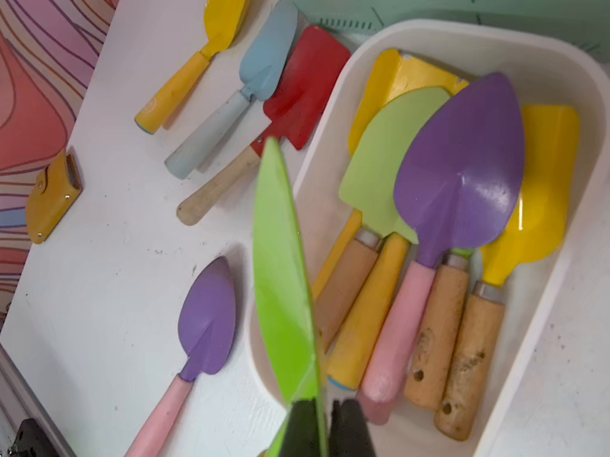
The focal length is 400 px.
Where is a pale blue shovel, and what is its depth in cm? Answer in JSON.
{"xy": [264, 60], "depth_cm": 39.2}
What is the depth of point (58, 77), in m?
0.599
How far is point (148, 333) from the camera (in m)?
0.419
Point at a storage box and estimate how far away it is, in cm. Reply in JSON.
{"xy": [407, 447], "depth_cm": 24.5}
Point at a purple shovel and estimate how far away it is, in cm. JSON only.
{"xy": [462, 166], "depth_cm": 23.6}
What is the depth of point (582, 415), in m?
0.225
